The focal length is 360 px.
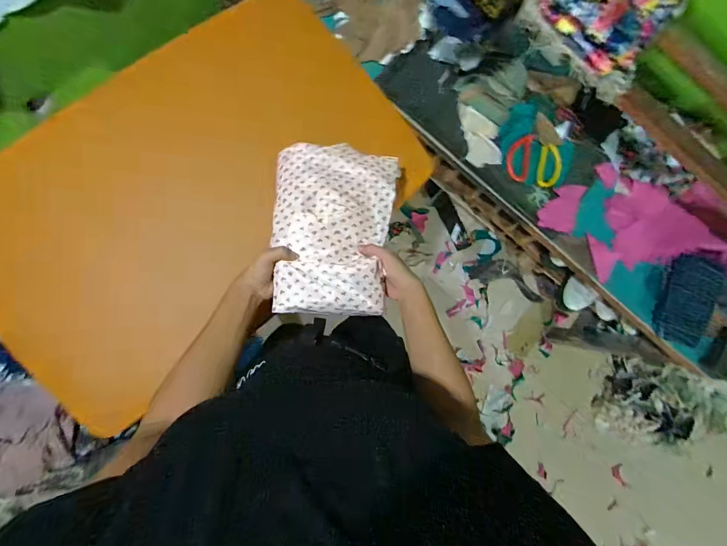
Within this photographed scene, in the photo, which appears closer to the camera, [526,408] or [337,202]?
[337,202]

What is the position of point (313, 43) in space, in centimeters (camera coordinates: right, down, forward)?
(-10.0, -45.6, 71.0)

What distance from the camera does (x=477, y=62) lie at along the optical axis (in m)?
0.768

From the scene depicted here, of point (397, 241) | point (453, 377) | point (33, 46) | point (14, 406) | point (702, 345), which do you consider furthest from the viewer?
point (397, 241)

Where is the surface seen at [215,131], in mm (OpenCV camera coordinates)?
(-286, -273, 688)

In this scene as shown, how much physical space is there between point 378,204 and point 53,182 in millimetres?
487

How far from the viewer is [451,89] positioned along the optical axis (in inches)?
32.00

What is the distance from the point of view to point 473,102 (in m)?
0.812

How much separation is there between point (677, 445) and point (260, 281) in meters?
1.979

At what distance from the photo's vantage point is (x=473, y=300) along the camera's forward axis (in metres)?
1.449

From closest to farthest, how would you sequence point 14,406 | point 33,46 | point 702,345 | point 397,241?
1. point 14,406
2. point 33,46
3. point 702,345
4. point 397,241

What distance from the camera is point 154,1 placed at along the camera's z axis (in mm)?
906

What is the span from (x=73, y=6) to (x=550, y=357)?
1.813 m

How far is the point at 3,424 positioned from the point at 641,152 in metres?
1.393

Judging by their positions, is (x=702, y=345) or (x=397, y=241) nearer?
(x=702, y=345)

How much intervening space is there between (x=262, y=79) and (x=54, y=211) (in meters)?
0.425

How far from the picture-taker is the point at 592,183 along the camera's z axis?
878 millimetres

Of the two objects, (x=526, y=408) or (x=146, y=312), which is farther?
(x=526, y=408)

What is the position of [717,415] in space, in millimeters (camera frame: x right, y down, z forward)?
(1582, 635, 1596)

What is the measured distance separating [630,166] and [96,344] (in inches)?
46.43

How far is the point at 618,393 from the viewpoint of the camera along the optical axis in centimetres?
152.2

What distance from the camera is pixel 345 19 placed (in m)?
0.792

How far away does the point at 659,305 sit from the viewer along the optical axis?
871 mm
